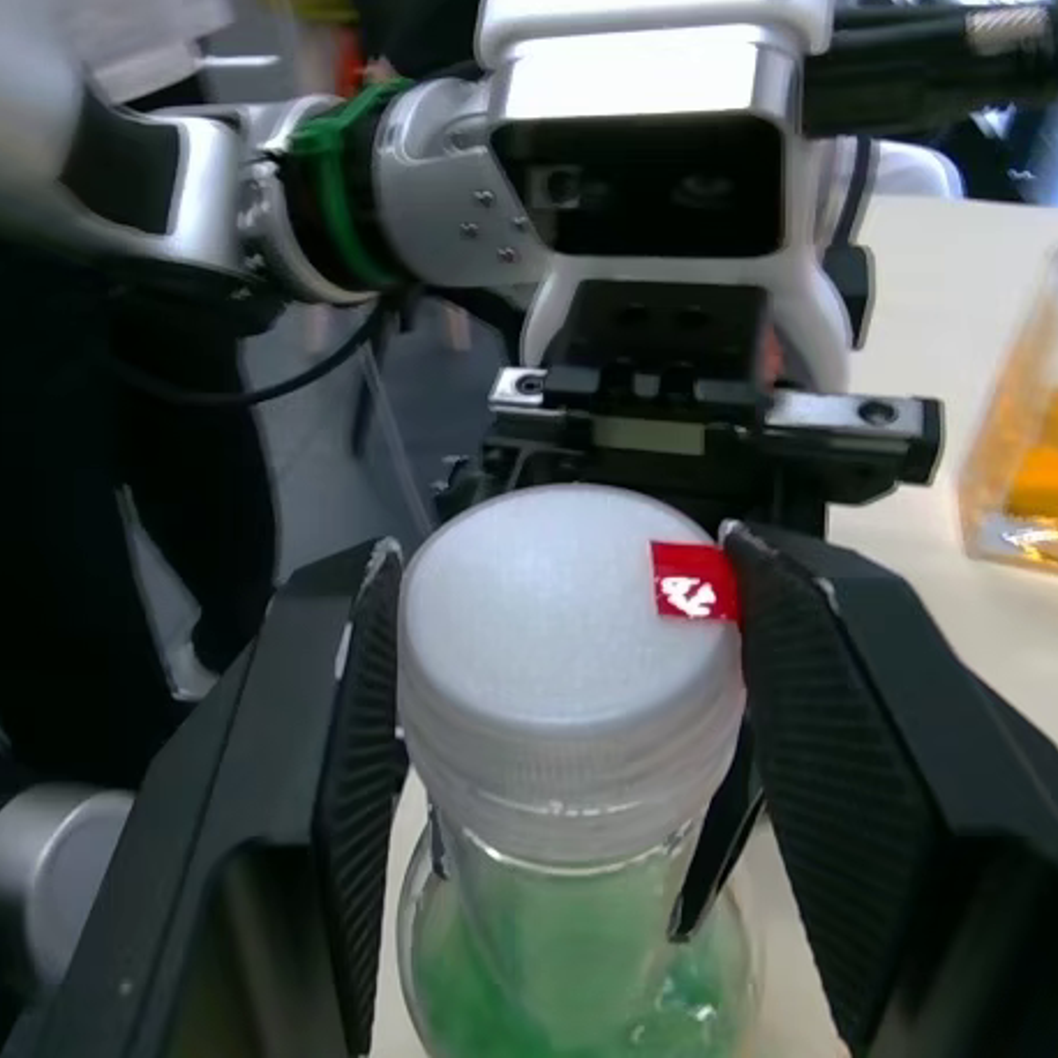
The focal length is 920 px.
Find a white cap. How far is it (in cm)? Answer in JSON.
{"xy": [567, 712], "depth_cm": 8.7}
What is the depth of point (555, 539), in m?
0.104
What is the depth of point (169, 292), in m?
0.310
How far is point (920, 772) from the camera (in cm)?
6.0
